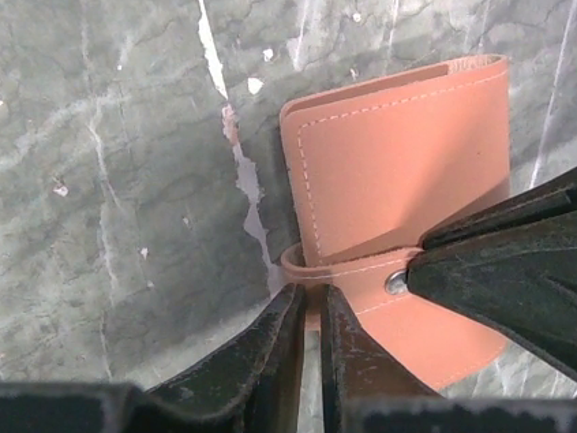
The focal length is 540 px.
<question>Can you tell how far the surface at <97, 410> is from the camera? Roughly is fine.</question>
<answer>approx. 35 millimeters</answer>
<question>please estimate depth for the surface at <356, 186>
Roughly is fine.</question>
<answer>approx. 144 millimeters</answer>
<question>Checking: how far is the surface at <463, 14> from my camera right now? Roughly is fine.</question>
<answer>approx. 164 millimeters</answer>
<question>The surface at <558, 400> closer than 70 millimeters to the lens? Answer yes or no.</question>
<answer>yes</answer>
